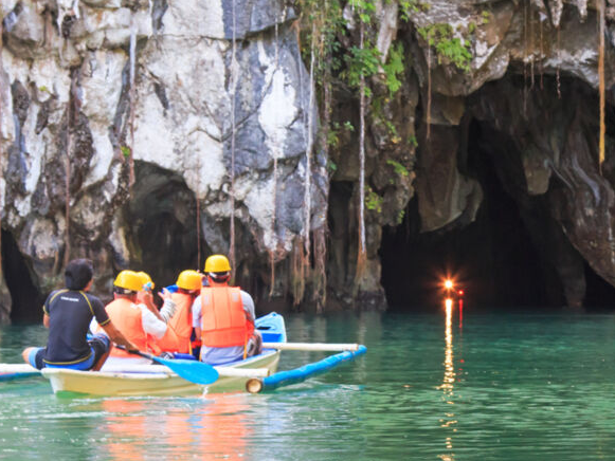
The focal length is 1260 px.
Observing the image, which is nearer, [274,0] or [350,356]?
[350,356]

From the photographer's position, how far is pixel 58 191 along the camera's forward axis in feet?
85.4

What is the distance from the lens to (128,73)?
2592 centimetres

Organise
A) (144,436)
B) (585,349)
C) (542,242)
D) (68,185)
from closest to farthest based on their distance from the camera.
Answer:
(144,436) < (585,349) < (68,185) < (542,242)

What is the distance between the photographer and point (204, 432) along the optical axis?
31.2 feet

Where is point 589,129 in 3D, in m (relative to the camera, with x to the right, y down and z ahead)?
(7.04, -2.53, 31.26)

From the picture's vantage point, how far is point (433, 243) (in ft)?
134

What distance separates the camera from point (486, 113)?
103ft

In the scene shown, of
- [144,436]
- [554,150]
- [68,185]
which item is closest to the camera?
[144,436]

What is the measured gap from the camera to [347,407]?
1111cm

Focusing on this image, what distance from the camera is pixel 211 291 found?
13.1m

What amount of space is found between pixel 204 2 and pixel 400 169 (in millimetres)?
6239

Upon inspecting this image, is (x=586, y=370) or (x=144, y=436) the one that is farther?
(x=586, y=370)

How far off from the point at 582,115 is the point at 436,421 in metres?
22.2

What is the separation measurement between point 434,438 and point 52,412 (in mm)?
3643

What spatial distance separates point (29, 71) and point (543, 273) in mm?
20622

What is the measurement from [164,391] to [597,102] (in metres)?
20.4

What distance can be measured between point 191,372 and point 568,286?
1056 inches

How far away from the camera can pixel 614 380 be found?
523 inches

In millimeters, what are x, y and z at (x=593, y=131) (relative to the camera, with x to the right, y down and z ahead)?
(7164, -2484, 31333)

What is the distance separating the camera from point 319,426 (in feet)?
32.2

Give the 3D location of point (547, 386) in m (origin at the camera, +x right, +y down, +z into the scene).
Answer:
(2.43, 1.58, 12.69)

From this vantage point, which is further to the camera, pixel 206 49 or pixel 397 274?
pixel 397 274
